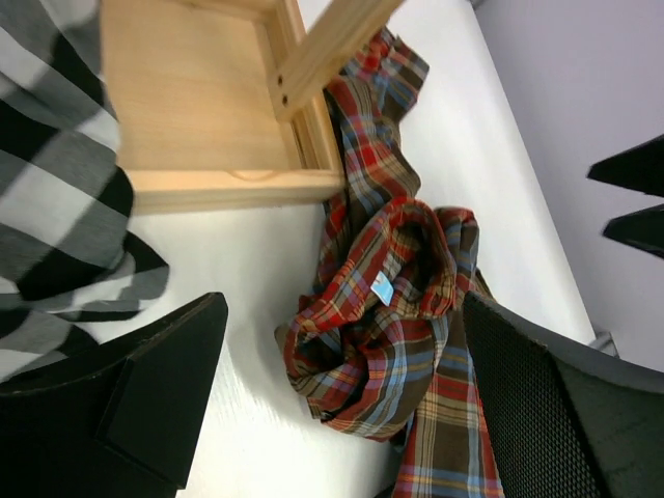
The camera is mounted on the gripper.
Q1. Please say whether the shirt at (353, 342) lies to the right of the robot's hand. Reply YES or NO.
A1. YES

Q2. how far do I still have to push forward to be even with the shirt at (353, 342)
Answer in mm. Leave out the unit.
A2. 83

